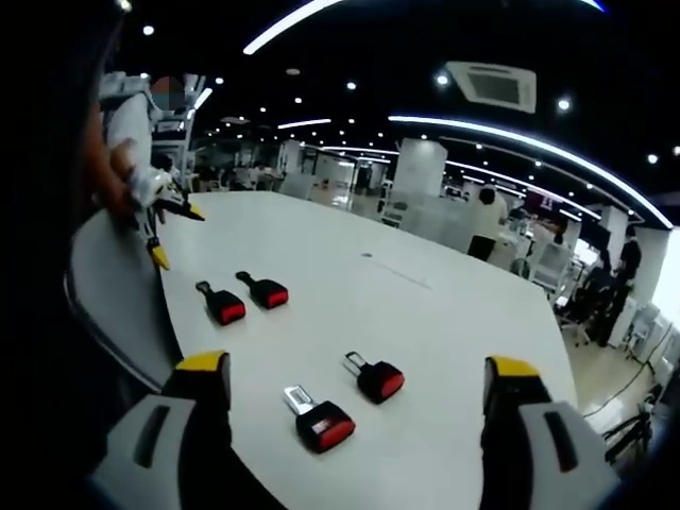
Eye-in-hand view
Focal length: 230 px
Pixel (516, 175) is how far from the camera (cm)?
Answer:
Around 455cm
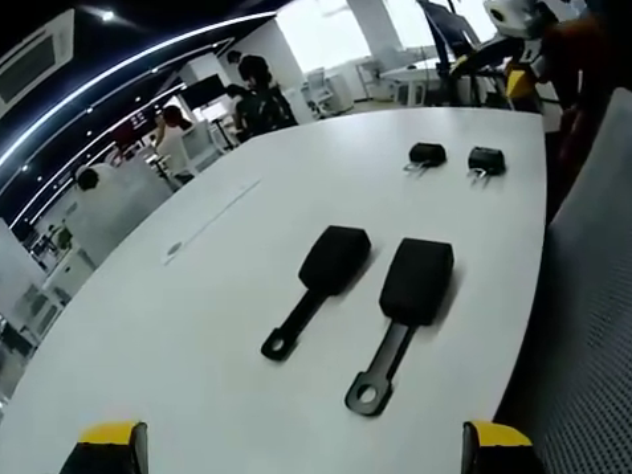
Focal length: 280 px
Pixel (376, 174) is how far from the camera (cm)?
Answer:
Around 45cm
